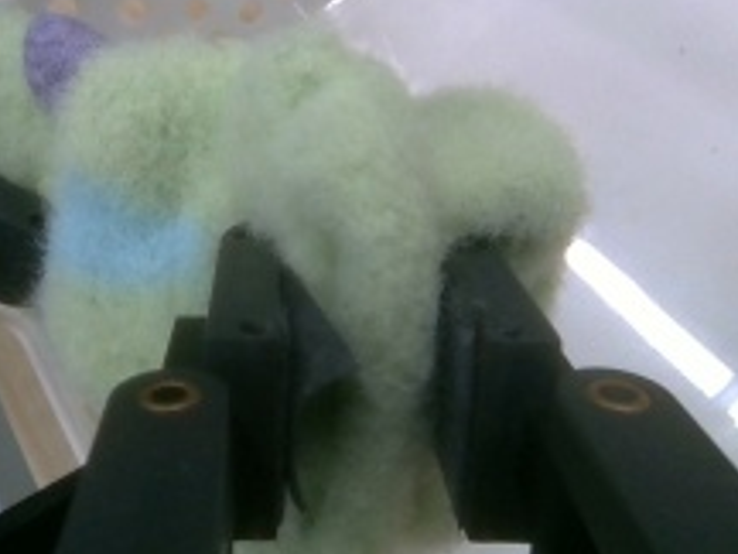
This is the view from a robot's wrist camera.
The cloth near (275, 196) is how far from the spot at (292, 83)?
1.5 cm.
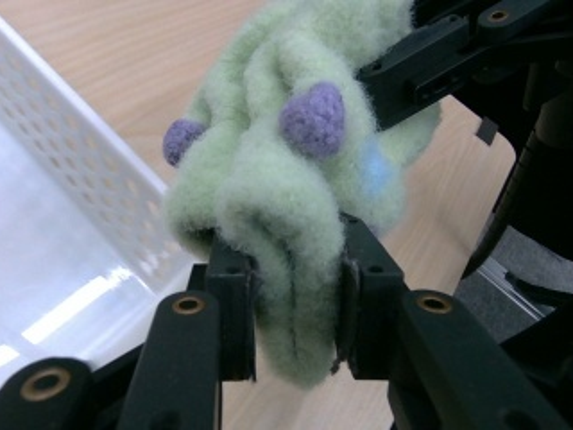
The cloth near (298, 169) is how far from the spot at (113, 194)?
13.6 cm.
